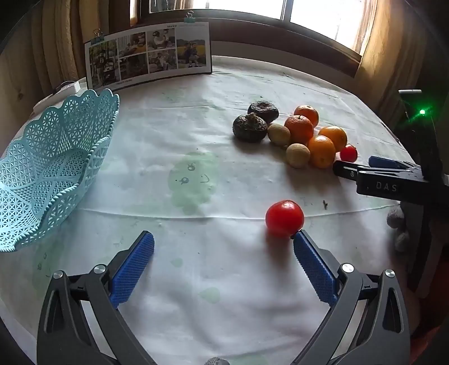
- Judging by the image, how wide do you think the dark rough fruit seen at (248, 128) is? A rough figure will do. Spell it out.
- forty-two millimetres
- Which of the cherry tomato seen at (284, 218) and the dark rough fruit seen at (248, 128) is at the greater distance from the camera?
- the dark rough fruit
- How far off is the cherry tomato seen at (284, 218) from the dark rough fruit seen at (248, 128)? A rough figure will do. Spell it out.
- one hundred twenty millimetres
